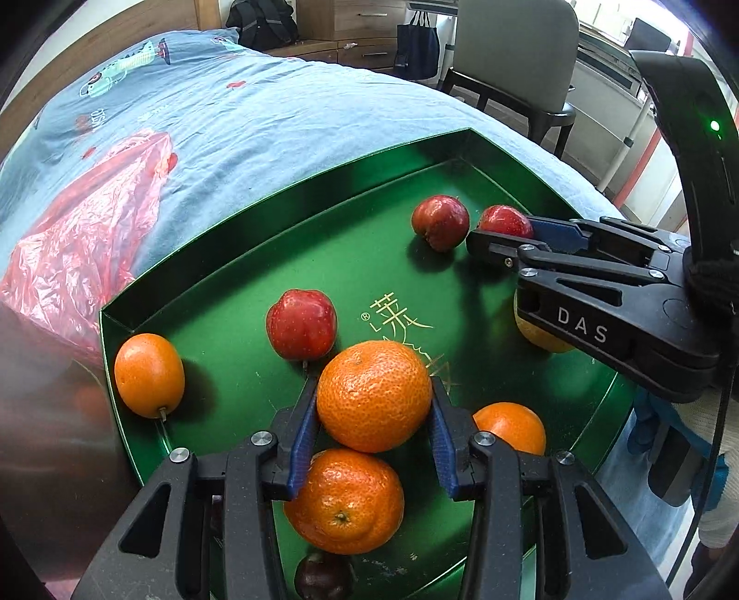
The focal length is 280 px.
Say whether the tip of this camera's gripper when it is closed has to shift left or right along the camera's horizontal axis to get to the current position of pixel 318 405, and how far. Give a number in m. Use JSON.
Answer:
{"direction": "left", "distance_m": 0.019}

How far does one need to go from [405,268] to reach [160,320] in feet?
0.504

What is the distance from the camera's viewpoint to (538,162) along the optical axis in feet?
0.702

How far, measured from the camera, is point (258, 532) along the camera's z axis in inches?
1.61

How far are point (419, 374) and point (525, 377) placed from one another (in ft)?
0.248

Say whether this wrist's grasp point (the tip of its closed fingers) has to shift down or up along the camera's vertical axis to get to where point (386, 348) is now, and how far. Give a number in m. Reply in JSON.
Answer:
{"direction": "up", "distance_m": 0.022}

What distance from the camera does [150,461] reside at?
0.296ft

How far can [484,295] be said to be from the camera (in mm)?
154

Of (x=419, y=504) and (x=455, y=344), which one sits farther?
(x=455, y=344)

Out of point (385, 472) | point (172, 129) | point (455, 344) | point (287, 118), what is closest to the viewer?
point (385, 472)

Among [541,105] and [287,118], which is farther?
[541,105]

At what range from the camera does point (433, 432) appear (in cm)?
9.2

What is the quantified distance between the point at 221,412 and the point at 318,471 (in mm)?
68

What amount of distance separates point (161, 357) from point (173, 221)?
4.87 inches

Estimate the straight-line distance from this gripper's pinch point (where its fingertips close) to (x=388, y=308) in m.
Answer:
0.042

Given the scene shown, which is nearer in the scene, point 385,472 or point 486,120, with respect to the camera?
point 385,472

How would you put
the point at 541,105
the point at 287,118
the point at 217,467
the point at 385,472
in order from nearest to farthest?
1. the point at 217,467
2. the point at 385,472
3. the point at 287,118
4. the point at 541,105

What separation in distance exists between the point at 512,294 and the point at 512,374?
0.162 feet

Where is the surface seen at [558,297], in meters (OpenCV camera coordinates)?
(0.060, -0.005, 0.077)

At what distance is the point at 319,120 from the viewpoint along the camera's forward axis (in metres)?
0.242

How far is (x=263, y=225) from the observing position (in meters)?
0.155

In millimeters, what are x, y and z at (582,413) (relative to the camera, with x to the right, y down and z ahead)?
(122, 59, 123)

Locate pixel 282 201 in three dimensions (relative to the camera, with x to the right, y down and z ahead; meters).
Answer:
(-0.052, -0.065, 0.151)

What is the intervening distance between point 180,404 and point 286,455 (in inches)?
3.74

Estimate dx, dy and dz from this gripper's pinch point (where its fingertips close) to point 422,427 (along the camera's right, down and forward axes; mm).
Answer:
(24, 18, -9)

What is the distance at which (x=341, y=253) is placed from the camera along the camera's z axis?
0.535 ft

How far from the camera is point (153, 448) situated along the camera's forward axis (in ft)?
0.323
